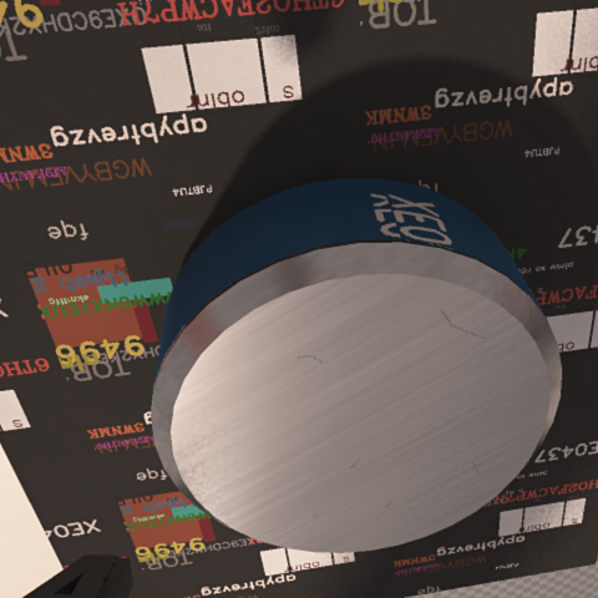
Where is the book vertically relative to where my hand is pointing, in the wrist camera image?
5.1 cm up
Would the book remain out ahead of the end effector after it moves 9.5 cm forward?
no
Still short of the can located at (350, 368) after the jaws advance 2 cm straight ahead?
yes
